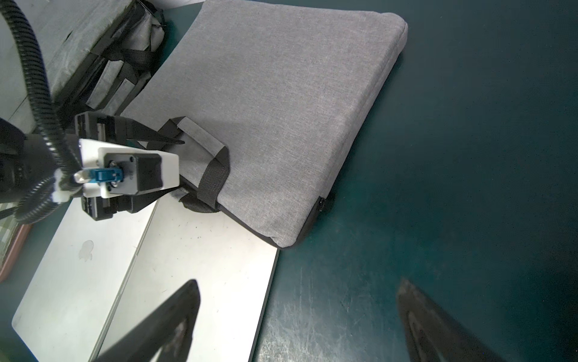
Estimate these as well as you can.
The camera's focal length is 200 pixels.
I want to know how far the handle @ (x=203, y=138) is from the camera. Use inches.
Roughly 10.7 inches.
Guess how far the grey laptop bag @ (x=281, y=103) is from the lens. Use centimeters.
Roughly 26.4 centimeters.
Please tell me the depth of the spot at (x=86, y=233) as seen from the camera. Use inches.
Roughly 14.2 inches.
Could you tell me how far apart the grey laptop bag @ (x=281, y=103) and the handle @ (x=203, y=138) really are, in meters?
Roughly 0.112 meters.
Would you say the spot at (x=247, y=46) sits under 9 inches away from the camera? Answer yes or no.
No.
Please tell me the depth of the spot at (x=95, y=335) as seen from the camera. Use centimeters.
Roughly 29.2 centimeters.
